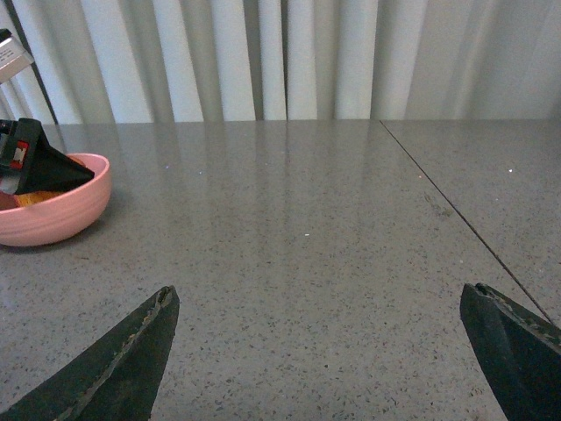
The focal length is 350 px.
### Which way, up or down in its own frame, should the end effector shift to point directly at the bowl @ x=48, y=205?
Down.

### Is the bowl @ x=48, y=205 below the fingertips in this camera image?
No.

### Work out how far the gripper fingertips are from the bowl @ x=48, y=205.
10.6 inches.

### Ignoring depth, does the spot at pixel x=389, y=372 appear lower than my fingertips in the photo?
Yes.

